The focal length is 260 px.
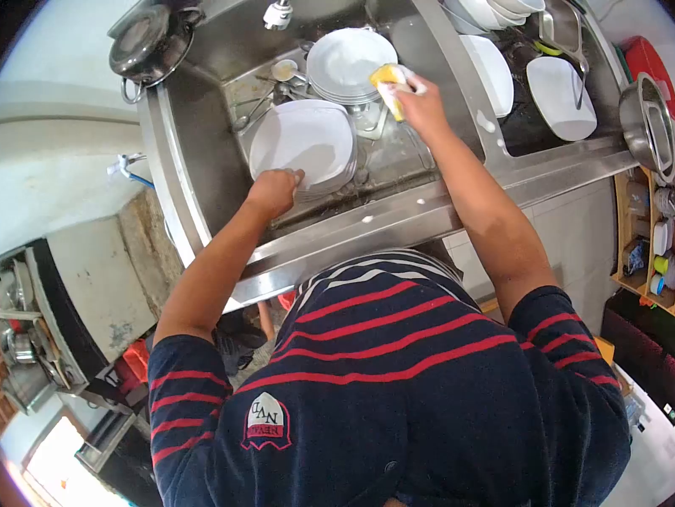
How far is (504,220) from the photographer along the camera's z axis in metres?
0.287

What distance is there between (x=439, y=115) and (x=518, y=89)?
1.257 feet

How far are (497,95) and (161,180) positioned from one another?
2.366 feet

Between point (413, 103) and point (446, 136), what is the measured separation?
6.7cm

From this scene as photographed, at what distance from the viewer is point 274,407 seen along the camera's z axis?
6.94 inches

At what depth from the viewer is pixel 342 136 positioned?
55.3 centimetres

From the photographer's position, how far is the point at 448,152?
1.056ft

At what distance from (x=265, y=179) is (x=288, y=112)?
254 mm

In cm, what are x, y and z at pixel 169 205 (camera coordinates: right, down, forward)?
(-31.5, -9.1, 40.4)

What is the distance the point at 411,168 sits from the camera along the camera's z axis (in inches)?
25.57

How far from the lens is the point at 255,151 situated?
555 millimetres

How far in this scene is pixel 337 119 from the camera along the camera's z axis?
56.0 cm

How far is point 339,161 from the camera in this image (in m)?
0.538

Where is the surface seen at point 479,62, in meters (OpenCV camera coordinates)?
(0.317, -0.448, 0.411)

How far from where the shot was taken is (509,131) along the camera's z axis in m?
0.479

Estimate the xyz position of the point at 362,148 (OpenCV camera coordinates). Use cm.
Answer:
(6.4, -27.8, 64.6)
